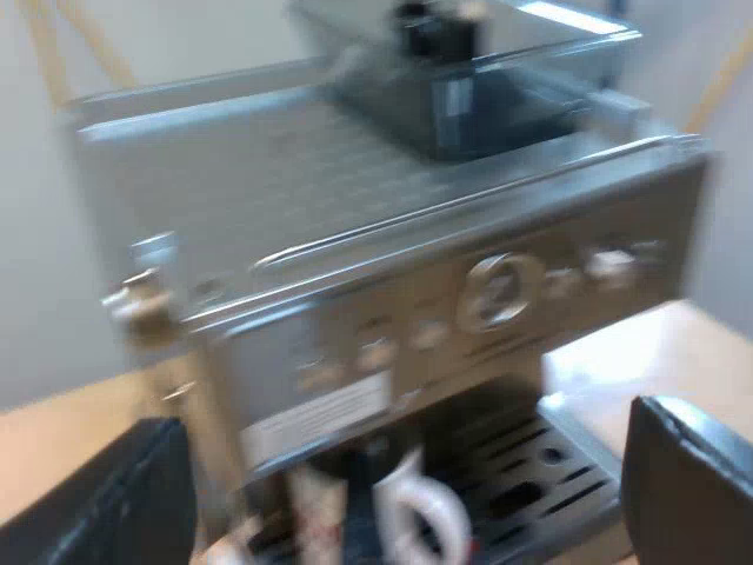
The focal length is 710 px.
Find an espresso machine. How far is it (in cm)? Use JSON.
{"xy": [354, 238], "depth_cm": 31.1}
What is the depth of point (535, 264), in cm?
35.4
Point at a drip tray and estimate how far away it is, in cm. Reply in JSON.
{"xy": [542, 503], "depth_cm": 52.1}
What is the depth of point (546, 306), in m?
0.376
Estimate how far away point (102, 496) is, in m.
0.088
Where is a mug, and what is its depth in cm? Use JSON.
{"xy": [357, 497], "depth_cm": 40.2}
